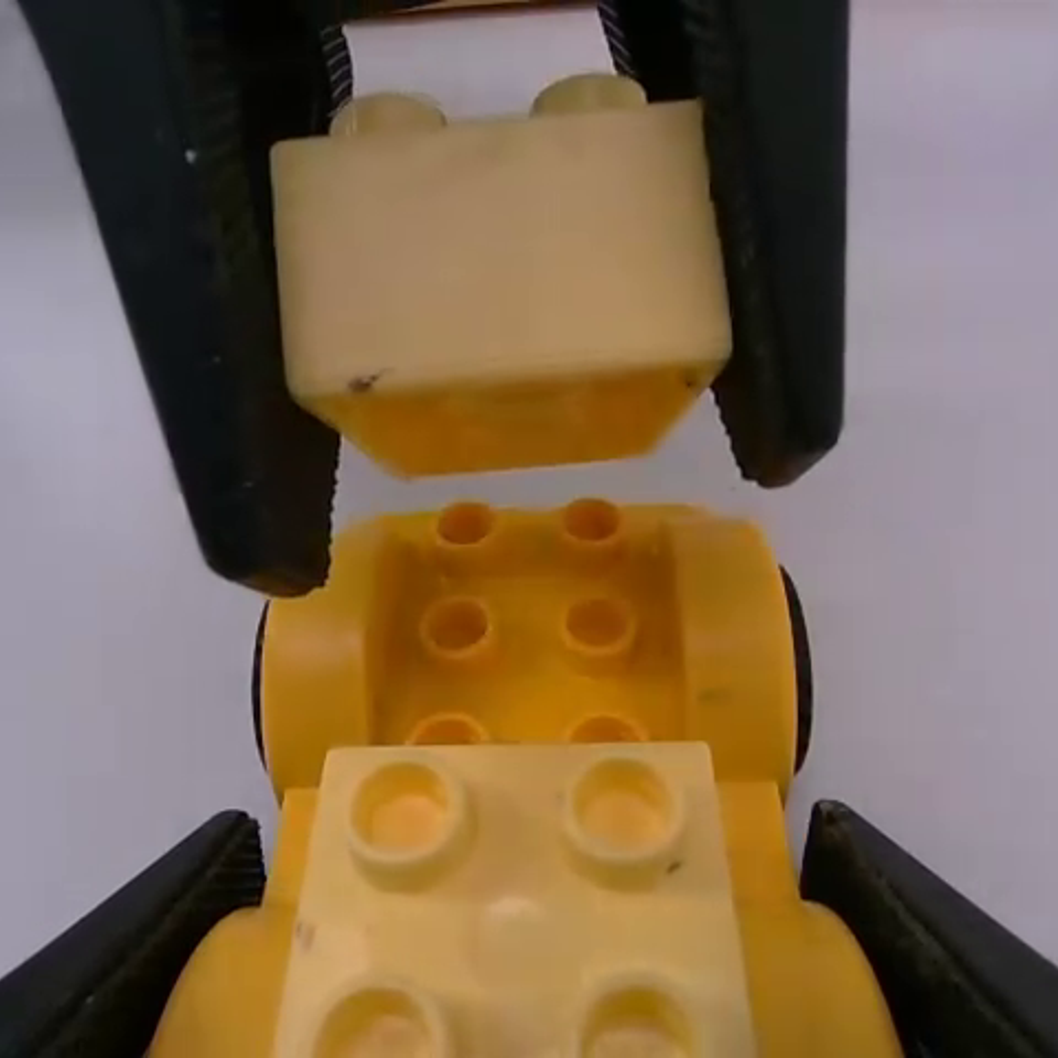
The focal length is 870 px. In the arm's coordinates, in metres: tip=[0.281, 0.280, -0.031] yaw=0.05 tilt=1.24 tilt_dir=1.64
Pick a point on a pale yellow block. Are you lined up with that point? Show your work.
Pale yellow block: pixel (510, 913)
Going straight down, the gripper lands at: (529, 856)
Gap right in the image ≈ 0.000 m
Gap up in the image ≈ -0.017 m
Image right, in the arm's axes = (cos(yaw), sin(yaw)) = (cos(0.05), sin(0.05)) = (0.999, 0.050)
Image up, in the arm's axes = (-sin(yaw), cos(yaw)) = (-0.050, 0.999)
Move = gap right * image right + gap up * image up = 0.000 * (0.999, 0.050) + (-0.017) * (-0.050, 0.999) = (0.001, -0.017) m
New position = tip + move = (0.281, 0.280) + (0.001, -0.017) = (0.282, 0.263) m
Distance to move = sqrt(0.001^2 + (-0.017)^2) = 0.017 m
Lined up (within 0.02 m)? 0.017 < 0.02, so yes
